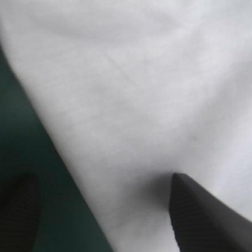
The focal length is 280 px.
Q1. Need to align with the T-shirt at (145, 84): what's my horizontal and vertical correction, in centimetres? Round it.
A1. right by 2, up by 5

